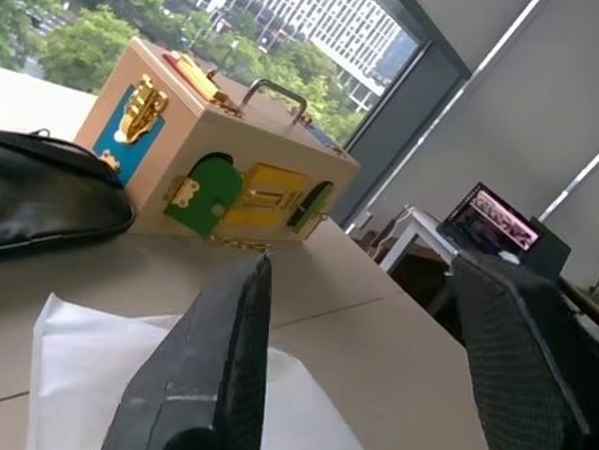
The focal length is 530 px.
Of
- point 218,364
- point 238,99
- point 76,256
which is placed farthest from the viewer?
point 238,99

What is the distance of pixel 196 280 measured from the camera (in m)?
0.49

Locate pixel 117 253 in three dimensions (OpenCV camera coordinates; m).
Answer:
(-0.151, 0.024, 0.443)

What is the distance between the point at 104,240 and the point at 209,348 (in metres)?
0.40

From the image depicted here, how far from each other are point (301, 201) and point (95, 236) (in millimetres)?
294

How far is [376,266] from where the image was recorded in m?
0.84

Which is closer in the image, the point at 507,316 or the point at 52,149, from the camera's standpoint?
the point at 507,316

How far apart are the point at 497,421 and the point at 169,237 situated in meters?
0.48

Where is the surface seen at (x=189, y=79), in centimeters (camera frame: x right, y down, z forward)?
(-10.2, -13.6, 49.7)

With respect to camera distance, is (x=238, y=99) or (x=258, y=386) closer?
(x=258, y=386)

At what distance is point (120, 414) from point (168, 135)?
43.2cm

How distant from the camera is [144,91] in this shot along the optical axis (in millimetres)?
486

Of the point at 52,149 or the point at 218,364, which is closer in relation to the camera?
the point at 218,364

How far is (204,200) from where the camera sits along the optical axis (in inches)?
20.04

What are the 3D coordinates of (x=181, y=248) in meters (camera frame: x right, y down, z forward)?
(-0.116, 0.023, 0.524)

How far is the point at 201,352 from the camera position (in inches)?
2.73

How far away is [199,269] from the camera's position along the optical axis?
0.51 metres

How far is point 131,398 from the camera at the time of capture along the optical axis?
0.07 meters

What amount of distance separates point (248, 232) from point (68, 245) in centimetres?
24.7

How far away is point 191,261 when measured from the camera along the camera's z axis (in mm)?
513

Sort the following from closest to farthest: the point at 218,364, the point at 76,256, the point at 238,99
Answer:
the point at 218,364
the point at 76,256
the point at 238,99

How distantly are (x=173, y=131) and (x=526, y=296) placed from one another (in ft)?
1.41

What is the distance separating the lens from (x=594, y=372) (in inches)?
2.49
